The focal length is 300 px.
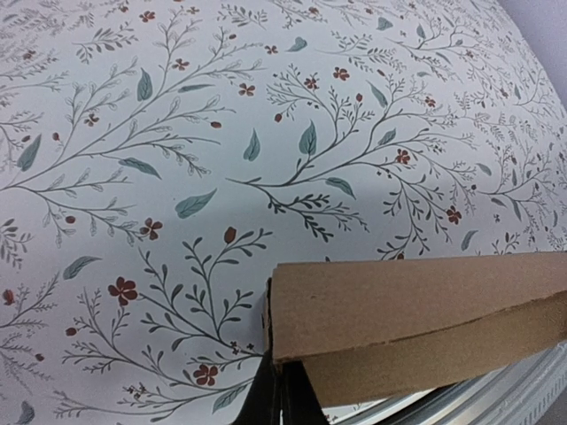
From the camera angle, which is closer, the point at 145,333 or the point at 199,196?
the point at 145,333

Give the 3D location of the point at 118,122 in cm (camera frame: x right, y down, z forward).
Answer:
(-12.5, -6.6, 20.3)

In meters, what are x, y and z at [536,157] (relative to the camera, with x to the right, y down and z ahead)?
(0.360, -0.072, 0.316)

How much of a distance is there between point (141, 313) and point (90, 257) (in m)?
0.05

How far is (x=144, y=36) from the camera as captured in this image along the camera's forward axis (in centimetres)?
22.8

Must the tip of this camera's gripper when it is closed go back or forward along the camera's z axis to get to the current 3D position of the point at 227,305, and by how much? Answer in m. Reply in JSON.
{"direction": "forward", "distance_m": 0.097}

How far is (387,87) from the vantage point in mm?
271

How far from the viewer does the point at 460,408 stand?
0.20 metres

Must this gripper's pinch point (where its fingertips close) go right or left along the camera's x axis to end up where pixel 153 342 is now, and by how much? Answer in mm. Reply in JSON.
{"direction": "left", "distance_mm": 83}

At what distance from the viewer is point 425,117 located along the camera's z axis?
0.894ft

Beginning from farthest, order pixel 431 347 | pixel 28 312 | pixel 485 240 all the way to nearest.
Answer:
pixel 485 240
pixel 28 312
pixel 431 347

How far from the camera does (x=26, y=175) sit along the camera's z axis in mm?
176

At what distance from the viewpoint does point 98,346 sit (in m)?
0.16

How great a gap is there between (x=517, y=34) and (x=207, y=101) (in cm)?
66.1

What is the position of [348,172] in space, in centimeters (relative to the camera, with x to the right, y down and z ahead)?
(5.4, -2.9, 23.4)

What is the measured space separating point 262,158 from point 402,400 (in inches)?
9.29

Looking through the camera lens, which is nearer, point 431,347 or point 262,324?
point 431,347

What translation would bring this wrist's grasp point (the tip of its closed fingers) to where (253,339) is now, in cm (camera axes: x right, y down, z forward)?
(-1.8, 3.4, 9.4)

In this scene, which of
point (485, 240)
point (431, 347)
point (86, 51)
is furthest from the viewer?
point (485, 240)

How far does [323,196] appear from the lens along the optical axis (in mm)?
224

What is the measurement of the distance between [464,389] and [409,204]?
0.606 ft

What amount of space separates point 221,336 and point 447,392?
0.695 feet

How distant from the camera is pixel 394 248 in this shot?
8.91 inches

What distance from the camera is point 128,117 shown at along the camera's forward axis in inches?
8.11

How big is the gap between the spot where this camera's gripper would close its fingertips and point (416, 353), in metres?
0.06

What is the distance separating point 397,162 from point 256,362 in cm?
19.6

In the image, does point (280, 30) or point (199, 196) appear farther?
point (280, 30)
